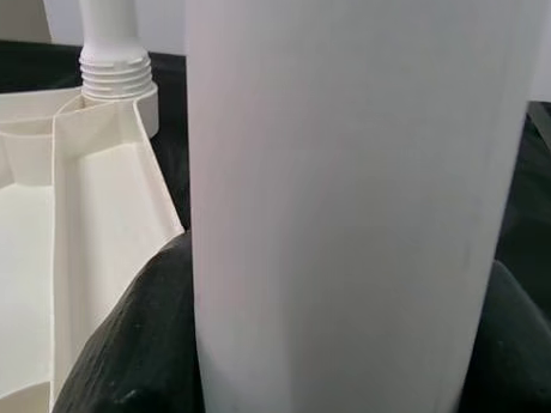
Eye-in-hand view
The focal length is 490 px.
How far back from the lens is the point at <180, 310>? Measure in cm. Round it. Leave out the unit. 6
please estimate depth for the point at <135, 30>
Measure in cm. Round it. Leave out the unit. 33
Please compare the point at <90, 178> and the point at <254, 284> and say which is nearer to the camera. point at <254, 284>
The point at <361, 327> — depth? Measure in cm. Round it. Leave out the unit. 5
Would the point at <326, 401> be more than 2 centimetres from the camera in this shot? True or false? true
